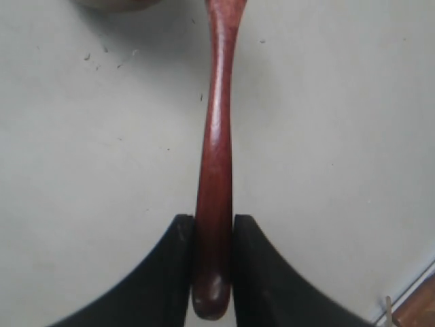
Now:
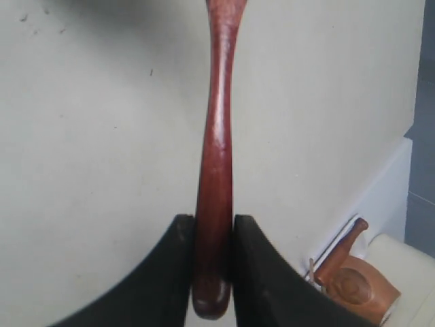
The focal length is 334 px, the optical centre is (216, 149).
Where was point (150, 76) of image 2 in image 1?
[200, 102]
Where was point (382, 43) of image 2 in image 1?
out of view
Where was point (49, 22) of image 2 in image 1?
[108, 60]
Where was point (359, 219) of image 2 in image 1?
out of view
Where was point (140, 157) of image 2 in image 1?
[191, 179]
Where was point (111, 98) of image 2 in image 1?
[163, 124]
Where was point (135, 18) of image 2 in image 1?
[184, 50]
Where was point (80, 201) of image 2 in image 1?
[136, 219]
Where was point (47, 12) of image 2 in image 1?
[106, 51]
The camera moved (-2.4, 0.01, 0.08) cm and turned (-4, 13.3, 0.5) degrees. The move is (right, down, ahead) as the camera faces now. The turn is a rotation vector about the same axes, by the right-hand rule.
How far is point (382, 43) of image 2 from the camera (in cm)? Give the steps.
Same point in image 1: out of view, so can't triangulate
Depth by eye ≈ 45.7 cm
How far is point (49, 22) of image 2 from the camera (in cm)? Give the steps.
Same point in image 1: (108, 60)
Lens distortion: small
With the camera's turn undone = (108, 60) rotated by (4, -13.3, -0.5) degrees = (9, 24)
Shift in x = 9 - 49 = -40 px
Pixels from centre = 9 - 216 = -207 px
Depth = (focal length × move right - pixels from centre × move ahead) / shift = (334 × (-2.4) - (-207) × 0.08) / (-40) = (-801.6 - (-16.56)) / (-40) = -785.04 / (-40) = 19.6 cm
